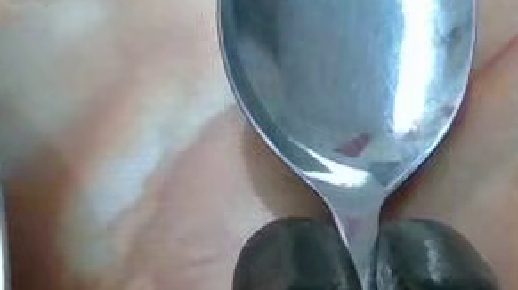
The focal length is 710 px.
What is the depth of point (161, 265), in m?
0.11
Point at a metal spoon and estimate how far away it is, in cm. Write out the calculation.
Position in the image: (346, 0)
Opposite edges: (230, 77), (467, 77)
Apparent size = 467 - 230 = 237 px
Physical size: about 4.0 cm
Depth = focal length * physical size / apparent size = 710 * 4.0 / 237 = 12.0 cm
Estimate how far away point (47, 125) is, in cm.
12.2
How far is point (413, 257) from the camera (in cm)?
7.9
